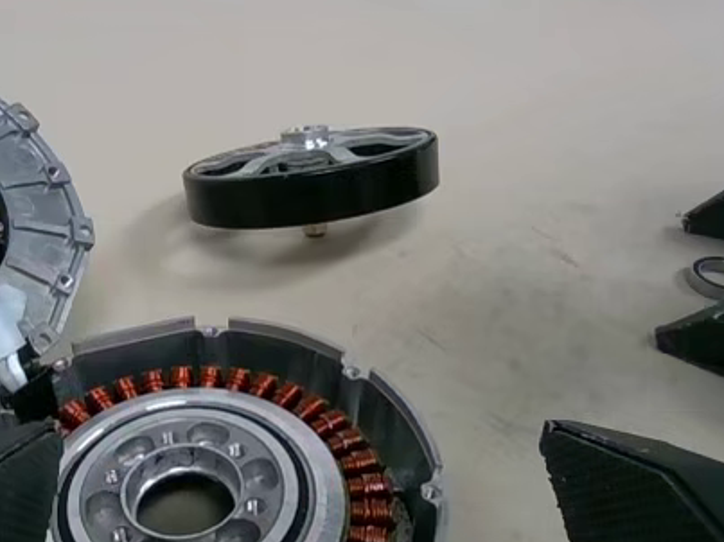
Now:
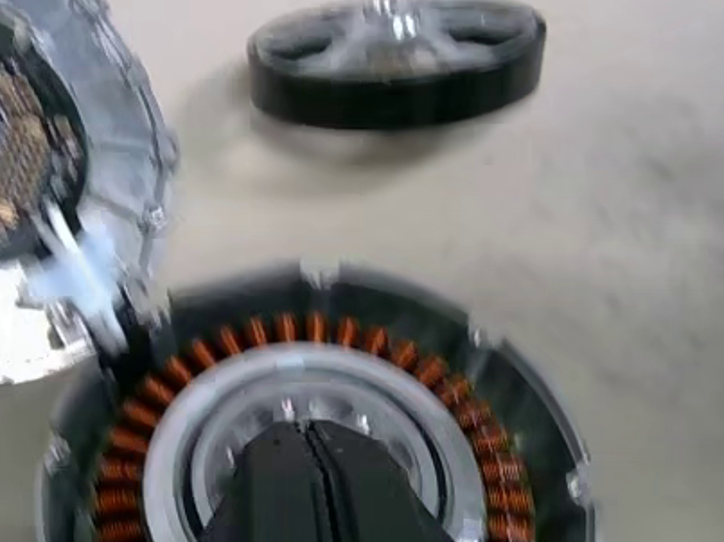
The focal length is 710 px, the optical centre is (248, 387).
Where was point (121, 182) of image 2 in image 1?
[38, 257]
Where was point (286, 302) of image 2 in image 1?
[183, 353]
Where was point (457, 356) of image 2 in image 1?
[340, 396]
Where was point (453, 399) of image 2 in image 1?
[327, 429]
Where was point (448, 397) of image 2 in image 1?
[321, 427]
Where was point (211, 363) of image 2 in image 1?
[108, 406]
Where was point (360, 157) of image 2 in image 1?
[286, 256]
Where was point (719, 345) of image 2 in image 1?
[616, 396]
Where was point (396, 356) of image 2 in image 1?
[280, 397]
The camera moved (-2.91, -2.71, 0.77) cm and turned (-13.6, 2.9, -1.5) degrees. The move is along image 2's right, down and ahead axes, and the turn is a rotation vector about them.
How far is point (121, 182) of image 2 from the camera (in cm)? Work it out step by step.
Same point in image 1: (38, 257)
Lens distortion: small
With the camera's turn undone = (38, 257) rotated by (13.6, -2.9, 1.5) degrees = (-14, 60)
Shift in x = -14 - 121 = -135 px
Pixels from centre = -14 - 248 = -262 px
Depth = (focal length × move right - pixels from centre × move ahead) / shift = (710 × (-2.91) - (-262) × 0.77) / (-135) = (-2066.1 - (-201.74)) / (-135) = -1864.36 / (-135) = 13.8 cm
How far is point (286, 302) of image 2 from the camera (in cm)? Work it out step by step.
Same point in image 1: (183, 353)
Lens distortion: small
With the camera's turn undone = (183, 353) rotated by (13.6, -2.9, 1.5) degrees = (146, 176)
Shift in x = 146 - 286 = -140 px
Pixels from centre = 146 - 248 = -102 px
Depth = (focal length × move right - pixels from centre × move ahead) / shift = (710 × (-2.91) - (-102) × 0.77) / (-140) = (-2066.1 - (-78.54)) / (-140) = -1987.56 / (-140) = 14.2 cm
